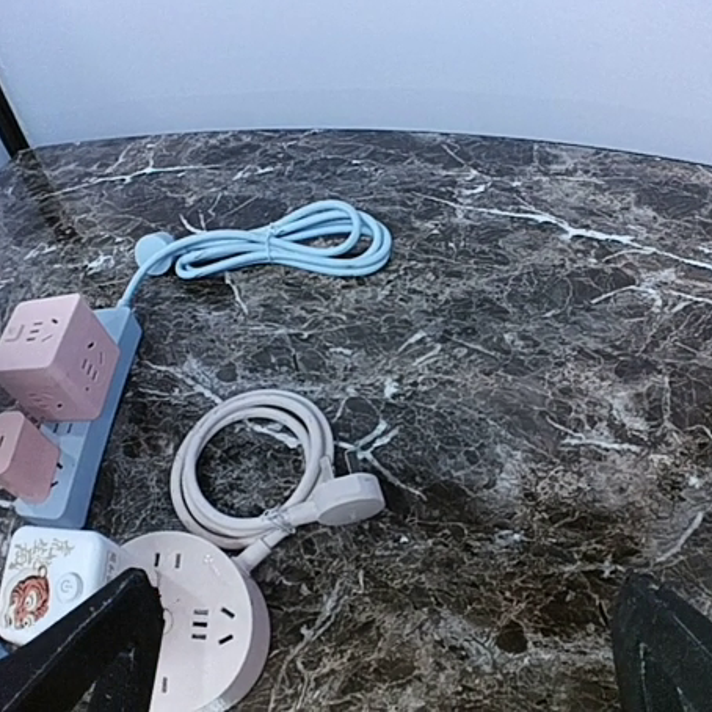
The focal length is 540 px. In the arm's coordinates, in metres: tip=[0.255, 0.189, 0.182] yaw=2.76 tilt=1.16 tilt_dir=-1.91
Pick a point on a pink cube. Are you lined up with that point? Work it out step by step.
Pink cube: at (54, 358)
Where the gripper would land, going straight down: (421, 679)
Gap right in the picture ≈ -0.203 m
Gap up in the picture ≈ 0.146 m
Picture right, in the arm's axes = (cos(yaw), sin(yaw)) = (cos(2.76), sin(2.76)) = (-0.928, 0.372)
Picture up, in the arm's axes = (-sin(yaw), cos(yaw)) = (-0.372, -0.928)
Move = gap right × picture right + gap up × picture up = -0.203 × (-0.928, 0.372) + 0.146 × (-0.372, -0.928) = (0.134, -0.211) m
New position = tip + move = (0.255, 0.189) + (0.134, -0.211) = (0.389, -0.022) m
Distance to move = √(0.134² + (-0.211)²) = 0.250 m
Lined up (within 0.02 m)? 0.250 ≥ 0.02, so no
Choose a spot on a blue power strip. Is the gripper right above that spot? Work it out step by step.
Blue power strip: at (82, 441)
Where the gripper would land, going straight down: (421, 679)
Gap right in the picture ≈ -0.211 m
Gap up in the picture ≈ 0.125 m
Picture right, in the arm's axes = (cos(yaw), sin(yaw)) = (cos(2.76), sin(2.76)) = (-0.928, 0.372)
Picture up, in the arm's axes = (-sin(yaw), cos(yaw)) = (-0.372, -0.928)
Move = gap right × picture right + gap up × picture up = -0.211 × (-0.928, 0.372) + 0.125 × (-0.372, -0.928) = (0.149, -0.194) m
New position = tip + move = (0.255, 0.189) + (0.149, -0.194) = (0.404, -0.005) m
Distance to move = √(0.149² + (-0.194)²) = 0.245 m
Lined up (within 0.02 m)? 0.245 ≥ 0.02, so no
